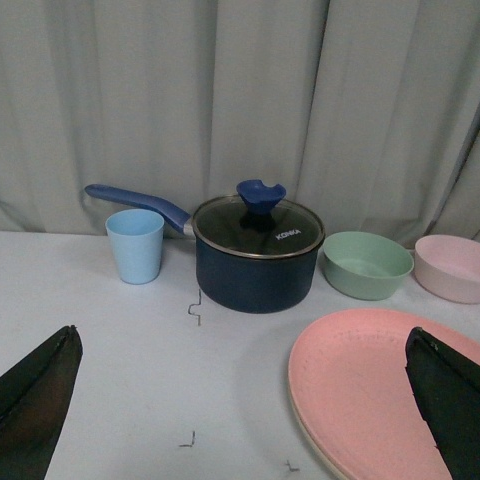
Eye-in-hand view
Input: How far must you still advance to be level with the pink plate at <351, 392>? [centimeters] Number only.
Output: 18.7
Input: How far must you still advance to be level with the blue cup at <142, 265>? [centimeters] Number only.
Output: 37.0
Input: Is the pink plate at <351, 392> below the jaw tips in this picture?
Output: yes
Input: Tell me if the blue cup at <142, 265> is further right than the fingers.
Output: no
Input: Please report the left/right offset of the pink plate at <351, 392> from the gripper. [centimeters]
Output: 14.0 to the right
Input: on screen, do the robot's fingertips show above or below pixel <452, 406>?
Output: above
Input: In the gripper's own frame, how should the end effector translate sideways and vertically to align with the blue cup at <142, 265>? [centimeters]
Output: 8.3 to the left and 21.9 down
